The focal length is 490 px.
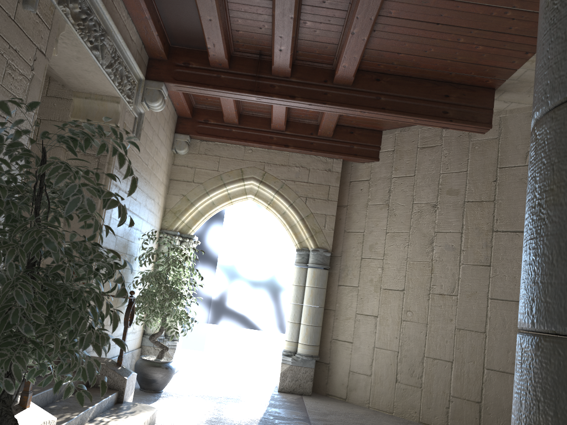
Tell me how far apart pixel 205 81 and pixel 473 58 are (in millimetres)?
2414

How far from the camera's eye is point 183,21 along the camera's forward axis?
4.22 metres

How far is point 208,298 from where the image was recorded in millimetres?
7806

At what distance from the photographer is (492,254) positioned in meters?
4.95

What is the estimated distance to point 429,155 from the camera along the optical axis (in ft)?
18.5

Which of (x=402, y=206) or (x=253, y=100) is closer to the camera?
(x=253, y=100)

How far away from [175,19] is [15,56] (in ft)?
6.58

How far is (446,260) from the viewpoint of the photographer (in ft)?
17.3

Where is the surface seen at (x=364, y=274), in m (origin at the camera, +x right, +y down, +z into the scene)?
(0.98, 0.48, 5.94)

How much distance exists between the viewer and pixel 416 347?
531 centimetres

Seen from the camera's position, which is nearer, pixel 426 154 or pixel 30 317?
pixel 30 317

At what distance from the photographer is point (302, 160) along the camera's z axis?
6.22 metres

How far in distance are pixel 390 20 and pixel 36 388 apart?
3.66 m

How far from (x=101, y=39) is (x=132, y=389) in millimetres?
2718

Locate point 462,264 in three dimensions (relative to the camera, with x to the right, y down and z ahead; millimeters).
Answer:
(1872, 303, 5141)

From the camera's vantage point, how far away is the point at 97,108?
4.08 meters

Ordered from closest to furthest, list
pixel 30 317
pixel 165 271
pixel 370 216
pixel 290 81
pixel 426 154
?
pixel 30 317
pixel 290 81
pixel 165 271
pixel 426 154
pixel 370 216

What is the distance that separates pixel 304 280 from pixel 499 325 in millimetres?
2325

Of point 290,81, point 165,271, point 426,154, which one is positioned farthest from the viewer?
point 426,154

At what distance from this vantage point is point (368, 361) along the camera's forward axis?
567 cm

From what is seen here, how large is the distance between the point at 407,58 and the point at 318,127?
1880mm

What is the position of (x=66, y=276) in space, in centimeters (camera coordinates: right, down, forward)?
(-69, 13, 157)

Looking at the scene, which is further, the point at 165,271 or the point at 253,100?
the point at 165,271
